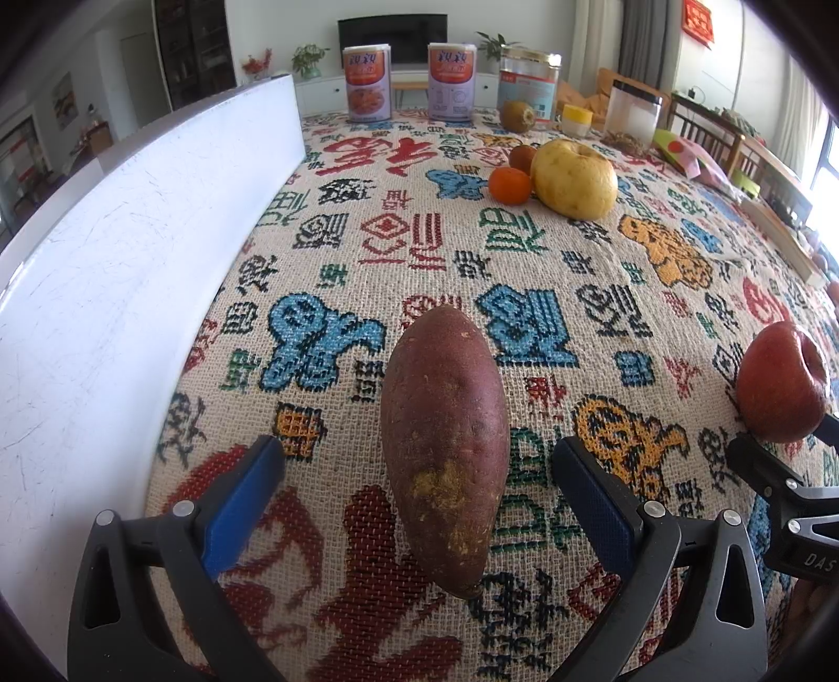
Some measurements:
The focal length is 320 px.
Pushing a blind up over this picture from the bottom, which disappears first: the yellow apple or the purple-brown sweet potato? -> the purple-brown sweet potato
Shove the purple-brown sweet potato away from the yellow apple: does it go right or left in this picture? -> left
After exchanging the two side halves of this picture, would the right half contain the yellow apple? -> no
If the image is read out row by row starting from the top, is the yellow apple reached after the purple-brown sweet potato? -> no
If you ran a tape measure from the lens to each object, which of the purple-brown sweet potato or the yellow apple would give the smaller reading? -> the purple-brown sweet potato
